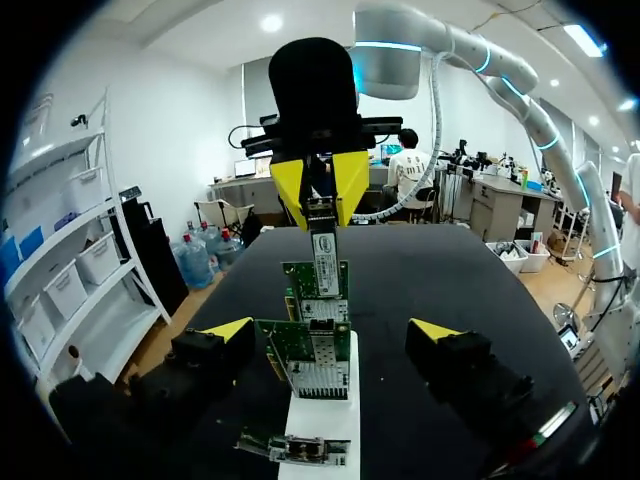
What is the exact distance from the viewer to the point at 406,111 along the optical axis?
7.767ft

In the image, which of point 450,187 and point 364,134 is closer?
point 364,134

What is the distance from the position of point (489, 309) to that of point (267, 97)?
3.356 metres

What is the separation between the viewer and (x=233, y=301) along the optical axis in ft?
1.210

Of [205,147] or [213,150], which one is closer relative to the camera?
[205,147]

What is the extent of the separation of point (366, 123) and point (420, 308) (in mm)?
298

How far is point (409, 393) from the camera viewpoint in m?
0.194

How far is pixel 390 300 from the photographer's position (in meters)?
0.351

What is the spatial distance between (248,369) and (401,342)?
0.220m

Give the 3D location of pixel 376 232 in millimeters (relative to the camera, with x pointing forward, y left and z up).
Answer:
(606, -136, 35)

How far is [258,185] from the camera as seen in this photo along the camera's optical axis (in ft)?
9.854

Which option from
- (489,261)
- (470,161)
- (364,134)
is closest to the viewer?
(364,134)

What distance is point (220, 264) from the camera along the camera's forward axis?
148.9 centimetres

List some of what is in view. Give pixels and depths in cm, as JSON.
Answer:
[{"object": "slim silver optical module", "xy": [322, 246], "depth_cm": 12.3}]

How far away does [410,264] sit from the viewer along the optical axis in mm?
447

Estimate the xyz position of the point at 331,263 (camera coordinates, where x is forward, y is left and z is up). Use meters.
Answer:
(0.127, -0.001, -0.011)

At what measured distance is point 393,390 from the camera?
0.202m

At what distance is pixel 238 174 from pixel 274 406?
9.172 ft
